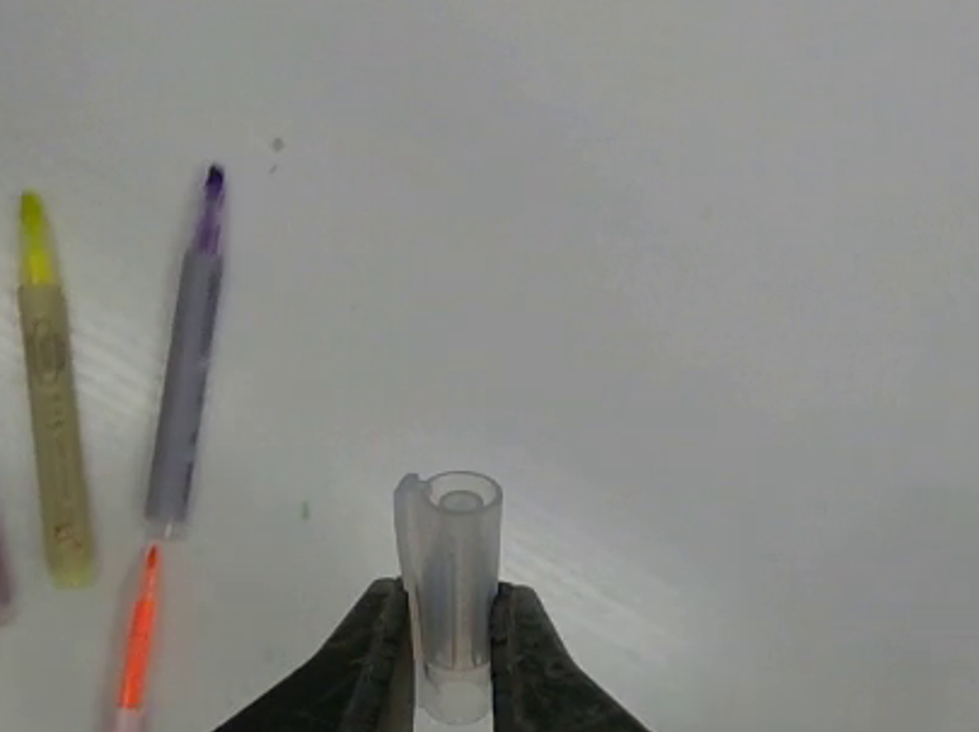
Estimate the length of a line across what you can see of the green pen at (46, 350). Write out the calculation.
True size ≈ 10.5 cm
Edges: (29, 191), (73, 585)
Size in the image = √((73 − 29)² + (585 − 191)²) = 396 px
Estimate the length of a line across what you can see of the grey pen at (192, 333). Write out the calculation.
True size ≈ 10.4 cm
Edges: (163, 532), (218, 166)
Size in the image = √((218 − 163)² + (532 − 166)²) = 370 px
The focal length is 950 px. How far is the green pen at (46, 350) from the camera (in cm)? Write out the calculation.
Distance = focal length × true size ÷ size in the image = 950 × 10.5 ÷ 396 = 25.2 cm
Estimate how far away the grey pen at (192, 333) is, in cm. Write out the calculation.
Distance = focal length × true size ÷ size in the image = 950 × 10.4 ÷ 370 = 26.7 cm
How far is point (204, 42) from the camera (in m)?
0.265
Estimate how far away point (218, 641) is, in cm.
27.3
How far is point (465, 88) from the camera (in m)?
0.292
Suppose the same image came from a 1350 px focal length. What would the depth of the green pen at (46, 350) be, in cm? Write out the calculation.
Distance = focal length × true size ÷ size in the image = 1350 × 10.5 ÷ 396 = 35.8 cm
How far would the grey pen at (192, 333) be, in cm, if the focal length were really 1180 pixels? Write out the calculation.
Distance = focal length × true size ÷ size in the image = 1180 × 10.4 ÷ 370 = 33.2 cm
